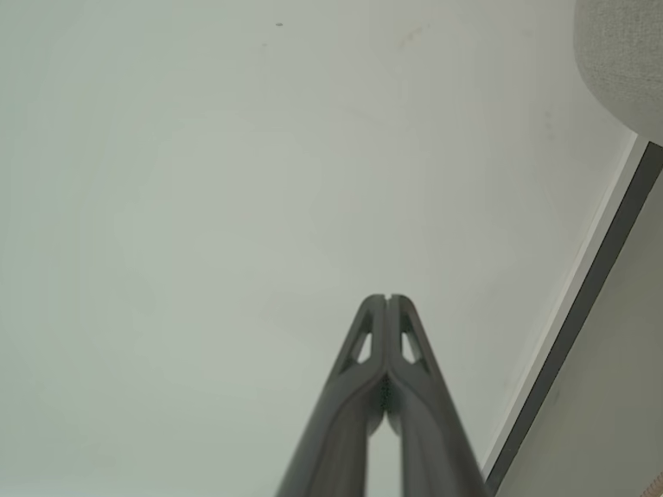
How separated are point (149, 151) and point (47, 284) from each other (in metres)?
0.298

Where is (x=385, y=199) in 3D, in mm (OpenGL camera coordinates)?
(81, 76, -650)

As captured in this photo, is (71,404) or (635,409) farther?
(71,404)

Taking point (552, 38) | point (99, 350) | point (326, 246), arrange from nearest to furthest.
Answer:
point (552, 38), point (326, 246), point (99, 350)

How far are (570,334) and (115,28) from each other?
0.850 metres

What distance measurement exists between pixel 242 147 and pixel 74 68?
0.730 ft

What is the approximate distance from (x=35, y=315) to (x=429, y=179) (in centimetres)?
68.8

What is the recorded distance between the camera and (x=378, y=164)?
0.628 meters

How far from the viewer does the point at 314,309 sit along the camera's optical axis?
741 mm

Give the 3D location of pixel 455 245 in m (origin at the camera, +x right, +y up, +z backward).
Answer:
(0.202, 0.007, -0.676)

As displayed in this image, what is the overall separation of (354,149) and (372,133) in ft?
0.114

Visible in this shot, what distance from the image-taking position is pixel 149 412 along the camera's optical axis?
0.857 metres

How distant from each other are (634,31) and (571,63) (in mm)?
351

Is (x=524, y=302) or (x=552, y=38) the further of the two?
(x=524, y=302)

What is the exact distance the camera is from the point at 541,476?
78.0cm

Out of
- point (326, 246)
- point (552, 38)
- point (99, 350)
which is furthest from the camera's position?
point (99, 350)

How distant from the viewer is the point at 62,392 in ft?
2.743

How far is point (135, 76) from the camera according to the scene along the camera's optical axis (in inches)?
23.45

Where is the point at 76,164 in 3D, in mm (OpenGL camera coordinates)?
(-356, 117, -649)

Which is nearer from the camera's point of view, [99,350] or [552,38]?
[552,38]

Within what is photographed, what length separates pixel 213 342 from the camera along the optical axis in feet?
2.557

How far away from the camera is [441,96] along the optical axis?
1.908ft

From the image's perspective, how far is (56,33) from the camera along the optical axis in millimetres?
578
